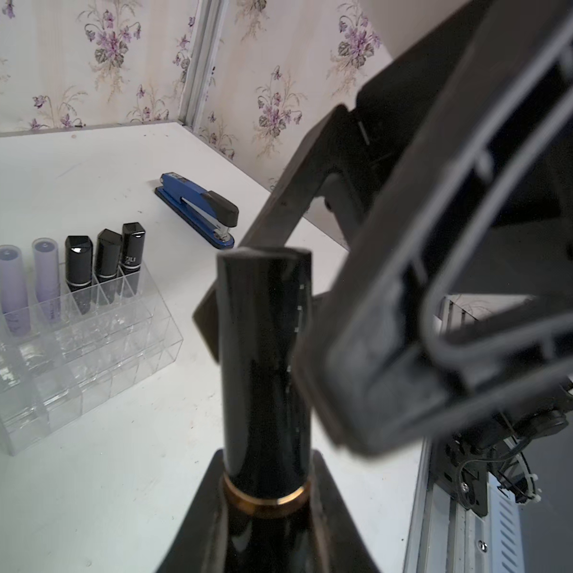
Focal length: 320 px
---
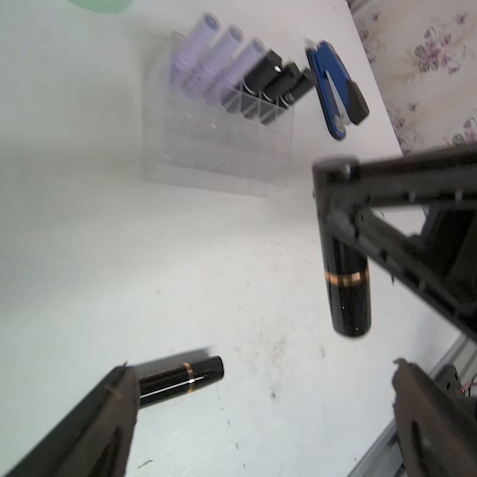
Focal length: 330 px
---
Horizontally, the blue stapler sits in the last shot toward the right.
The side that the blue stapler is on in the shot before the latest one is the left.
